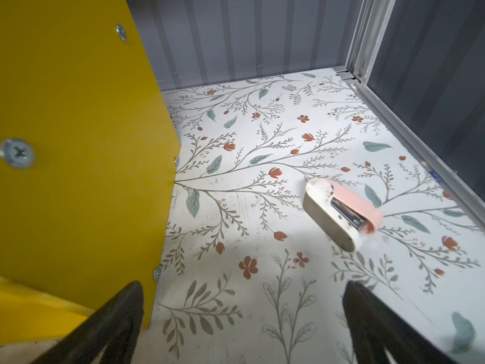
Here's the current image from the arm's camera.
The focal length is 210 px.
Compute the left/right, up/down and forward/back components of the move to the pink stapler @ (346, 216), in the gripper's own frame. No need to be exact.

right by 9 centimeters; down by 2 centimeters; forward by 9 centimeters

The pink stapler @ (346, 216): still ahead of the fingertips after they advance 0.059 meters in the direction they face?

yes

